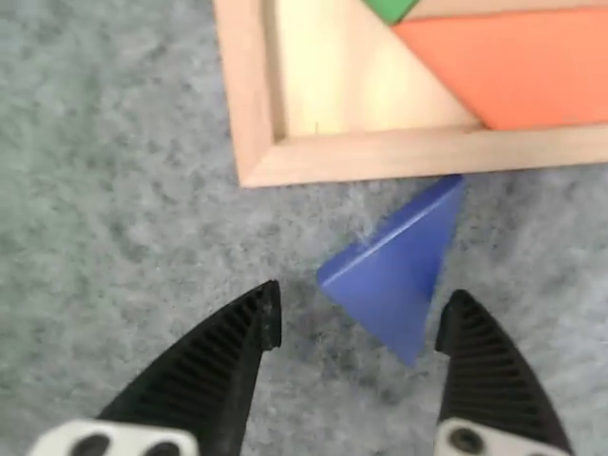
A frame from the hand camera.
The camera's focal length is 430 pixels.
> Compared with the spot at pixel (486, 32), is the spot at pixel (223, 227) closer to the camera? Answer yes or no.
No
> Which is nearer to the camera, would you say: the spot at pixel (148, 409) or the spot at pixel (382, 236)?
The spot at pixel (148, 409)
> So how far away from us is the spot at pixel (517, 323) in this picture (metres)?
0.157 meters
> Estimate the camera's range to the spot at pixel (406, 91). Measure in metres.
0.112 meters
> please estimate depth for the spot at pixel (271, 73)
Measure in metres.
0.106 meters
